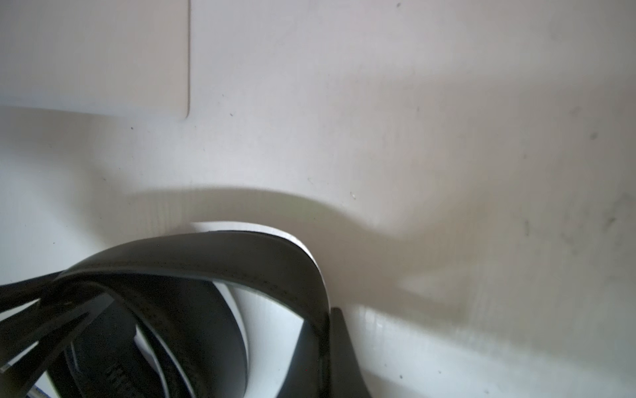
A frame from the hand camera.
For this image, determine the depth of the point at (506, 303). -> 9.2 cm
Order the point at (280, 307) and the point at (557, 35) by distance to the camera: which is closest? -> The point at (557, 35)
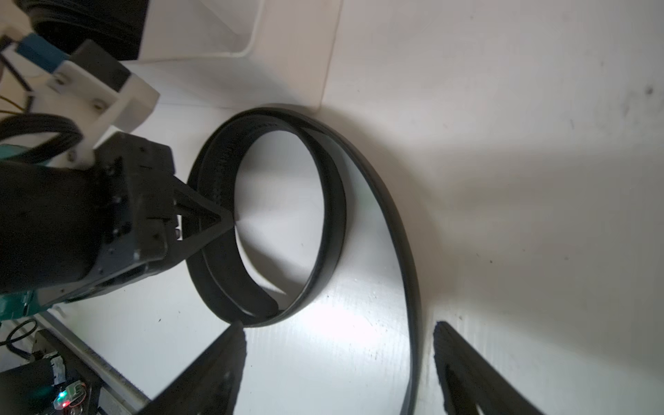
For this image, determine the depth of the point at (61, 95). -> 13.7 cm
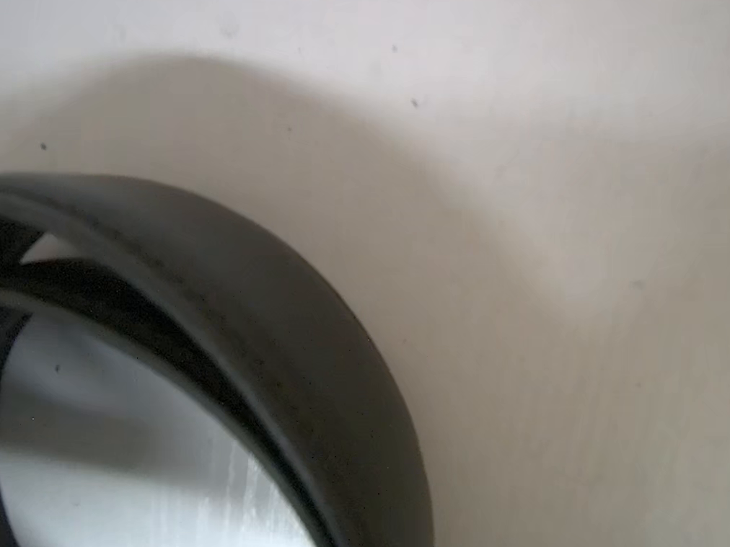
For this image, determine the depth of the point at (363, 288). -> 10.1 cm
